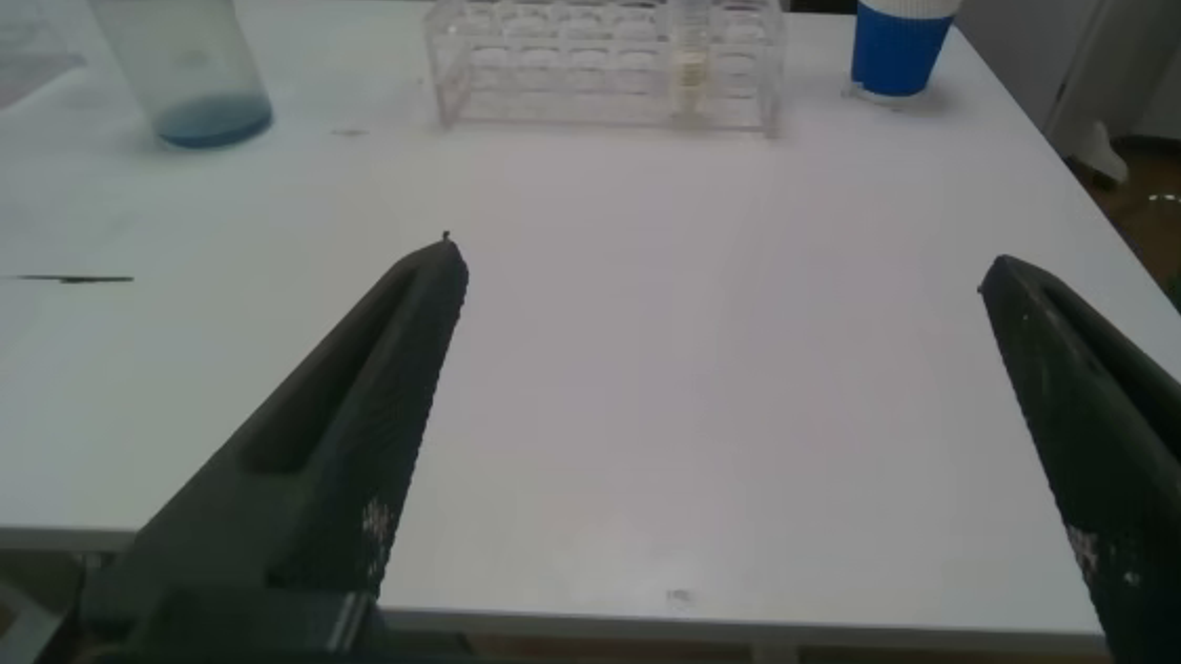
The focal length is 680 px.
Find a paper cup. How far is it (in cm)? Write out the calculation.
Pixel: (908, 11)
Edge pixels: (857, 25), (947, 33)
Size in the image = √((947 − 857)² + (33 − 25)²) = 90 px
Physical size ≈ 6.4 cm
Distance = focal length × physical size / size in the image = 680 × 6.4 / 90 = 48.4 cm
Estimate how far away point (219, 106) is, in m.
0.440
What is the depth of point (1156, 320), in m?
0.347
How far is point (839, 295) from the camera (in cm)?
35.8
